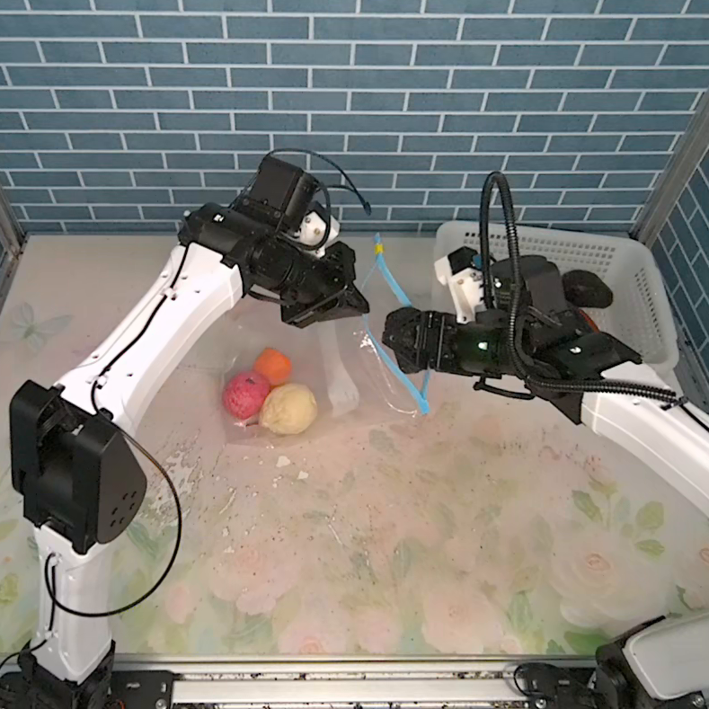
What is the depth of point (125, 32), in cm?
96.0
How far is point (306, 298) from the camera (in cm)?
72.9
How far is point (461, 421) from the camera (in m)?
0.997
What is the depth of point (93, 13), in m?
0.936
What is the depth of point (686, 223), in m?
1.152
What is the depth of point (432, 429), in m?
0.986
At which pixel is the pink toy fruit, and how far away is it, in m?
(243, 395), 0.946 m
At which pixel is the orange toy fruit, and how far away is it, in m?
(277, 368), 0.985 m
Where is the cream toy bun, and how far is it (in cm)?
(287, 409), 94.1 cm
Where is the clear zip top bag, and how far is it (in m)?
(284, 381), 0.961 m
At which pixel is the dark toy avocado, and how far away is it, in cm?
(582, 288), 109.2 cm
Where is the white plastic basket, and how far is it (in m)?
(642, 323), 1.035 m
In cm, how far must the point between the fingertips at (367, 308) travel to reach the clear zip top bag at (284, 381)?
21.2
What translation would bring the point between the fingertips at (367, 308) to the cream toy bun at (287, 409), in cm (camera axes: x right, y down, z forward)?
-10.3, 14.6, 12.7
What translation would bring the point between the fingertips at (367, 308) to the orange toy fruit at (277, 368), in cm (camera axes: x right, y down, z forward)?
-11.9, 9.3, 17.1
